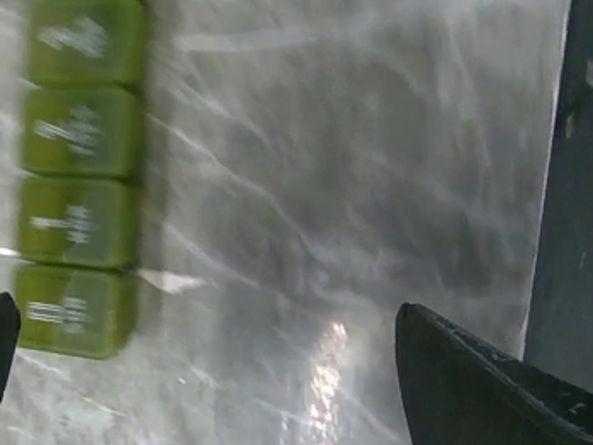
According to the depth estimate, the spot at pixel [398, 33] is 8.1 inches from the camera.
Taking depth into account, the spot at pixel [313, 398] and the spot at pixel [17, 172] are 5.4 inches apart.
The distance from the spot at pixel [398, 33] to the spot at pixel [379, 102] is 0.8 inches.
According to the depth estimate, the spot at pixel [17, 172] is 9.5 inches from the camera.
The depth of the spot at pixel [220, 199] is 8.7 inches.
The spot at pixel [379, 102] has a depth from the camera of 8.2 inches.
